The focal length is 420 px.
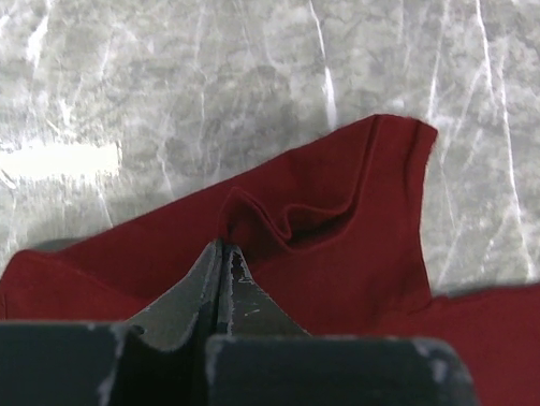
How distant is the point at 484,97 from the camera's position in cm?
24.7

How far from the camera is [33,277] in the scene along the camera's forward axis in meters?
0.18

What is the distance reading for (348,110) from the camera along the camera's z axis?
0.23 metres

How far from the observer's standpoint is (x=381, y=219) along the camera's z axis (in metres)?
0.23

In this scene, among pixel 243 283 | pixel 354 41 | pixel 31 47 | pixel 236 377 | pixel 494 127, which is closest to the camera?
pixel 236 377

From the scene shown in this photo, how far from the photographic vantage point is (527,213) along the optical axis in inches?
10.38

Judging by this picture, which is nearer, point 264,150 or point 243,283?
point 243,283

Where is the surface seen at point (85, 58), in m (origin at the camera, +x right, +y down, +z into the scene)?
(-0.085, -0.067, 0.187)

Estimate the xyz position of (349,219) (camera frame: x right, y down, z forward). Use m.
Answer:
(0.041, 0.009, 0.221)

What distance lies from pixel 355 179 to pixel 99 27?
0.472 feet

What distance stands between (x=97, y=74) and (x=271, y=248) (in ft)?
0.38

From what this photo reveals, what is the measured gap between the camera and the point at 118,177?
0.20m

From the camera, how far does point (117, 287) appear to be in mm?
194

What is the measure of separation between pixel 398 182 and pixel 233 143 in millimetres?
92

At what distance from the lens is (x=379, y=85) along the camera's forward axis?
0.750 feet

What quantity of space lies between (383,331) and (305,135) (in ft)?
0.39

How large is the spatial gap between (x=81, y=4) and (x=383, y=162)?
0.17 m

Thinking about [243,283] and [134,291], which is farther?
[134,291]

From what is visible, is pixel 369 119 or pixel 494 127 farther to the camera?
pixel 494 127

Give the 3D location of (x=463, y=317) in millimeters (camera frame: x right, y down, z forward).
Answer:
(114, 67, 254)

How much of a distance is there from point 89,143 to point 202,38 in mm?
74

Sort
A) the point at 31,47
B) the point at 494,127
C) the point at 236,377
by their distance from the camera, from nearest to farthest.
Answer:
the point at 236,377
the point at 31,47
the point at 494,127

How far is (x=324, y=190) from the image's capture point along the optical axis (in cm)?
21.6
